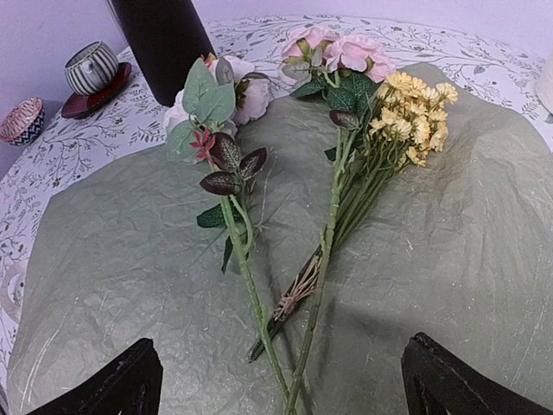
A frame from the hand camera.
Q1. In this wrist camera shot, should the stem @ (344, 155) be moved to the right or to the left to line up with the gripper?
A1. left

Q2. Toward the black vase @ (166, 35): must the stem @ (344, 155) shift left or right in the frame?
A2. left

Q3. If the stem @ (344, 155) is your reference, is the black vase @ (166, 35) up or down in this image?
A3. up

